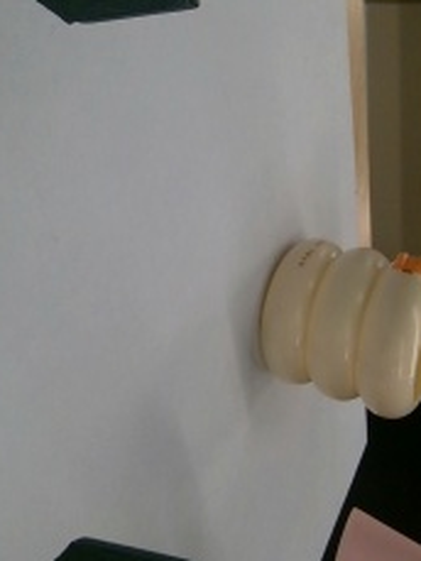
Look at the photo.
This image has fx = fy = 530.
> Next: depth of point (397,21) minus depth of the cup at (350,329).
1073 millimetres
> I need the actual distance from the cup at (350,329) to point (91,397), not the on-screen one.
168 millimetres
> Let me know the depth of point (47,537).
229 millimetres
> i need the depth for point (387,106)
1555 millimetres
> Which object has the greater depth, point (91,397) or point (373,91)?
Point (373,91)
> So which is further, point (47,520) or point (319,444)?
Point (319,444)
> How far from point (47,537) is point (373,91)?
1581 millimetres
